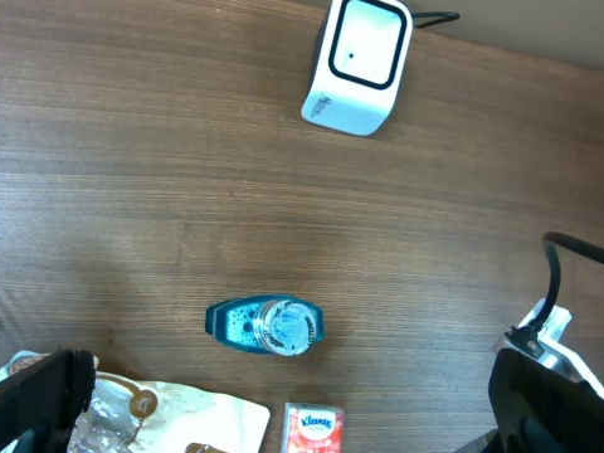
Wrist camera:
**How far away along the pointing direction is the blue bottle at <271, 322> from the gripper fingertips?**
108 millimetres.

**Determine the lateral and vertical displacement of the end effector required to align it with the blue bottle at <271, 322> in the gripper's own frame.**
Left by 8 millimetres and down by 74 millimetres.

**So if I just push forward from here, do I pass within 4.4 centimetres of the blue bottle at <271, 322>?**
No.

